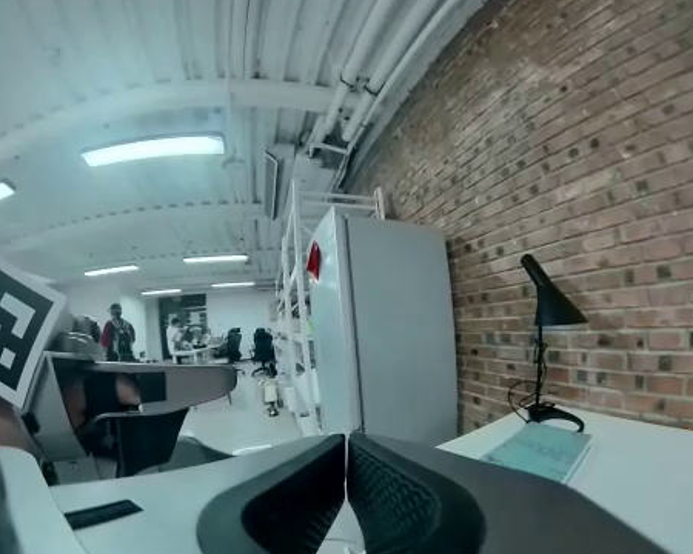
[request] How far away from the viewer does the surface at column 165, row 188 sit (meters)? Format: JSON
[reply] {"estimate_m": 2.52}
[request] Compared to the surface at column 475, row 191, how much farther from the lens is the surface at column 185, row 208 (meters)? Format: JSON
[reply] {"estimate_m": 2.01}
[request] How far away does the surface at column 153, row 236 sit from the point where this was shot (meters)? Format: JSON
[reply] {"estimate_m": 3.52}
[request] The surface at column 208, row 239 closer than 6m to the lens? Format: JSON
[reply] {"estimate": true}
